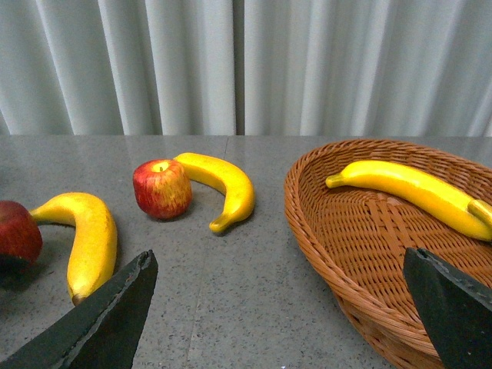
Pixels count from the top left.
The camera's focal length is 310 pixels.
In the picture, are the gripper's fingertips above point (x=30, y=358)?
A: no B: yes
B

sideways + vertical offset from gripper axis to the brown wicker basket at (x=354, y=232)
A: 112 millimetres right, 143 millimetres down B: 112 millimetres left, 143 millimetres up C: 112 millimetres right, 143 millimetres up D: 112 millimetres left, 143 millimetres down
A

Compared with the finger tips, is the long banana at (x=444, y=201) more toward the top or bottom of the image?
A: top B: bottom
A

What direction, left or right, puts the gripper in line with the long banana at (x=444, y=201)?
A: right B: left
A

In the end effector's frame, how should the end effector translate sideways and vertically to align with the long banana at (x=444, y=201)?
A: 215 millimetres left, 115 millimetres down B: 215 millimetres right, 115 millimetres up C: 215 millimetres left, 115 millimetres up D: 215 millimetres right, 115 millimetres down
D

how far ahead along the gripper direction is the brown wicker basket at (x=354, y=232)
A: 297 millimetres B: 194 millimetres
B

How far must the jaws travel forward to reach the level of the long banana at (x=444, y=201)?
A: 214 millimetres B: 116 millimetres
A

